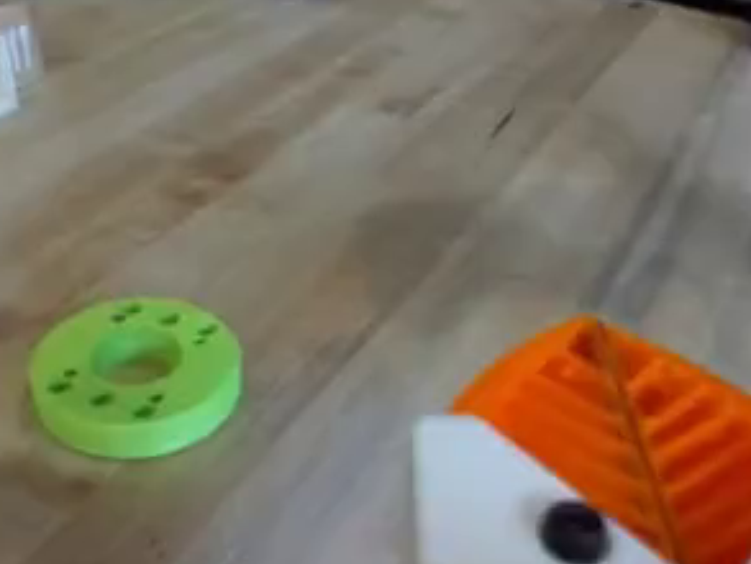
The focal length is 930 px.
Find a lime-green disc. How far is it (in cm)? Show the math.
Location: (134, 365)
Edge pixels: (29, 378), (239, 378)
Span in pixels = 239 - 29 = 210 px
Actual span ~ 8.8 cm
Depth = focal length * actual span / span in pixels = 930 * 8.8 / 210 = 39.0 cm
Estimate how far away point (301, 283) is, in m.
0.492
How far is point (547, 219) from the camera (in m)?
0.562
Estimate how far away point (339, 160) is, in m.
0.603
